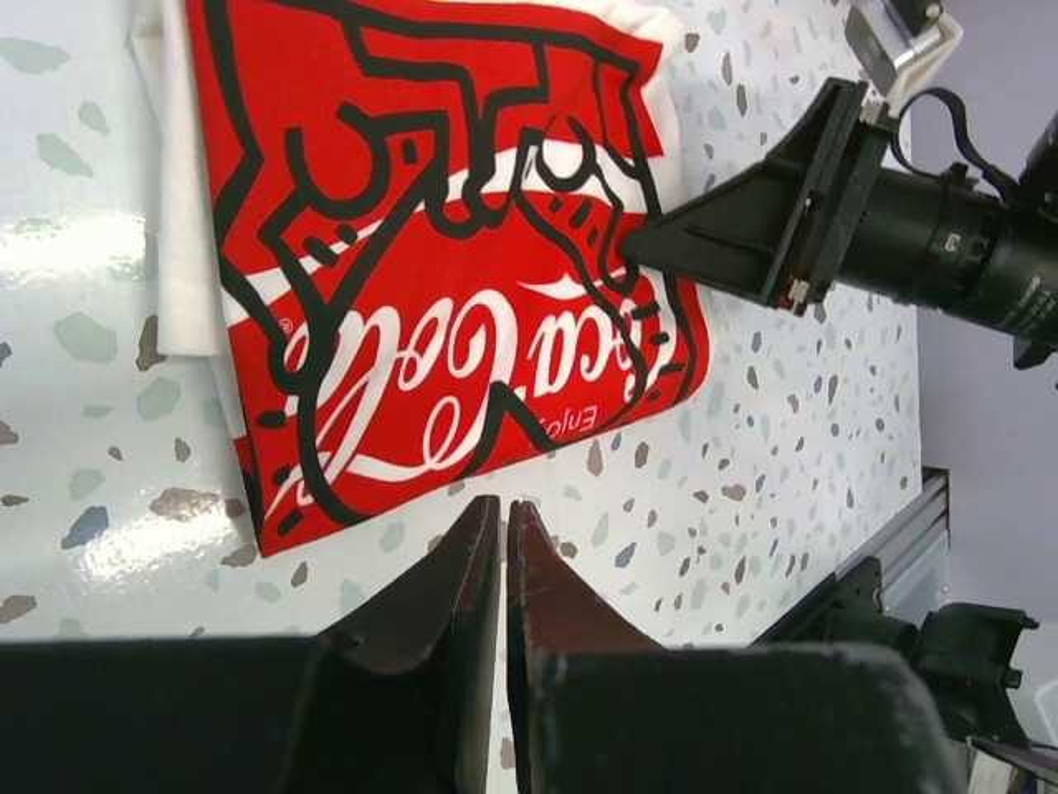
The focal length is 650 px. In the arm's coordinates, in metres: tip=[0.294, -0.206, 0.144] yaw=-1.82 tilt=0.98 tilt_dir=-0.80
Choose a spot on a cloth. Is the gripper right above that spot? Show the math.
Cloth: at (435, 169)
Spot straight below the gripper: (320, 455)
Offset right in the picture ≈ 0.045 m
Offset up in the picture ≈ 0.112 m
Picture right, in the arm's axes = (cos(yaw), sin(yaw)) = (cos(-1.82), sin(-1.82)) = (-0.247, -0.969)
Picture up, in the arm's axes = (-sin(yaw), cos(yaw)) = (0.969, -0.247)
Move = offset right · picture right + offset up · picture up = 0.045 · (-0.247, -0.969) + 0.112 · (0.969, -0.247) = (0.097, -0.071) m
New position = tip + move = (0.294, -0.206) + (0.097, -0.071) = (0.391, -0.277) m
Distance to move = √(0.097² + (-0.071)²) = 0.120 m
Lined up (within 0.02 m)? 0.120 ≥ 0.02, so no
